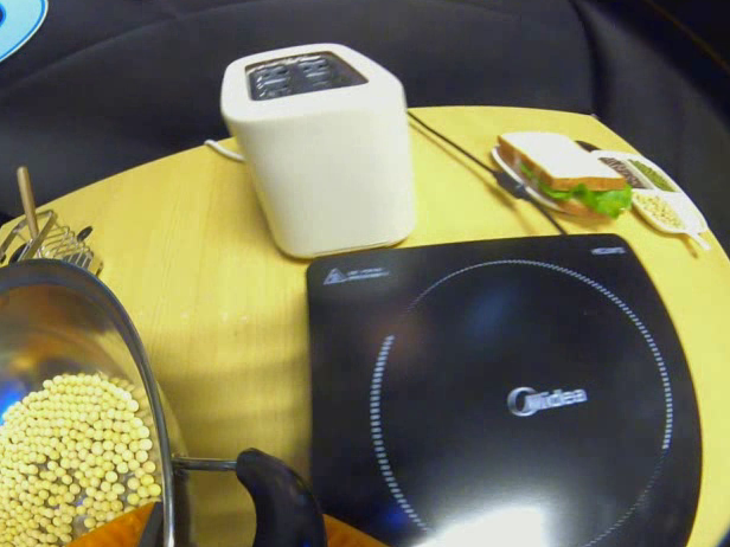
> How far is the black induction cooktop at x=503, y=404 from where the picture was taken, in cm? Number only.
19.2
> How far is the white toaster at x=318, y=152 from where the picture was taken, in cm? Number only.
24.5
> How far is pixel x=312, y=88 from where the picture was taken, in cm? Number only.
24.6
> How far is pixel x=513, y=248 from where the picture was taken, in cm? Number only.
26.5
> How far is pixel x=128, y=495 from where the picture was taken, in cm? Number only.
12.1
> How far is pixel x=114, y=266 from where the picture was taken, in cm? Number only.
36.8
